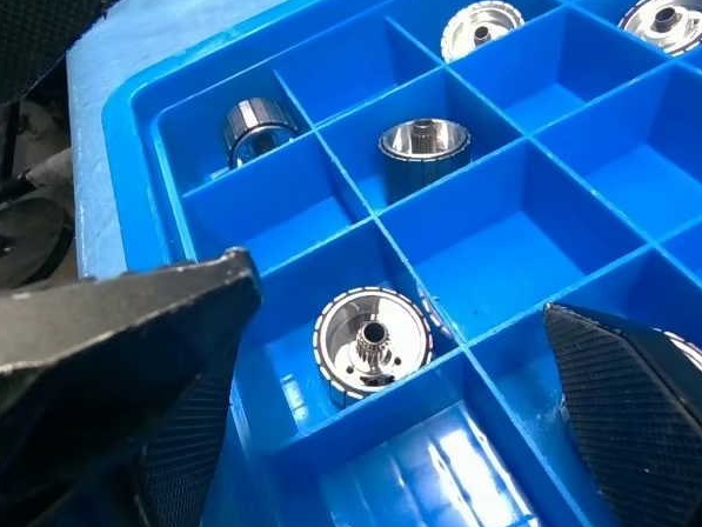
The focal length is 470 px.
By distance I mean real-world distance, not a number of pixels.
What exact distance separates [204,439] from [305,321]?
85 mm

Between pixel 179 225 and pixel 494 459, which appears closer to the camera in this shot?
pixel 494 459

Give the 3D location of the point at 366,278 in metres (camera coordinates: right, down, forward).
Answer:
(0.005, 0.005, 0.159)

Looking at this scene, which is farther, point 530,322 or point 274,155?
point 274,155

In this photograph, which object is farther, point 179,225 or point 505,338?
point 179,225

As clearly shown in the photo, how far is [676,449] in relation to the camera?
6.4 centimetres

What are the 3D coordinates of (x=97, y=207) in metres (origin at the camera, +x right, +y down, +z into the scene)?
(-0.132, -0.029, 0.237)

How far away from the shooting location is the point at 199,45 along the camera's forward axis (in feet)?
0.622

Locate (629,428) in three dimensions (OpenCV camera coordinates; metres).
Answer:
(0.044, 0.026, 0.074)

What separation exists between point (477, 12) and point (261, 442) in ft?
0.609

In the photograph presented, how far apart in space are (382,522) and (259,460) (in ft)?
0.133

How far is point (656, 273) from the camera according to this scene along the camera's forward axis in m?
0.121

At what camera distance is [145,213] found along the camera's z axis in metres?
0.146

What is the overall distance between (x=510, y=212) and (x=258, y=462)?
12.1cm

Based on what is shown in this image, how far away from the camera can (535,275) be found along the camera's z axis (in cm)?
15.8

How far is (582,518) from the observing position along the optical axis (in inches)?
3.78

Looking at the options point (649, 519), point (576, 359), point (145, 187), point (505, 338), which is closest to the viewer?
point (649, 519)

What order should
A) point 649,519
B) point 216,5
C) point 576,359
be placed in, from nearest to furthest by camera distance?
point 649,519
point 576,359
point 216,5

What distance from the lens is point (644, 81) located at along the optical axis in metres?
0.153

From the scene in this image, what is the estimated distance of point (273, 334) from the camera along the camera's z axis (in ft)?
0.521

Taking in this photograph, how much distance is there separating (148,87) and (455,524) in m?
0.186

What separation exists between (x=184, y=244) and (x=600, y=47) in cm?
16.6

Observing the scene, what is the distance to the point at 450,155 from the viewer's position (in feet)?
0.526
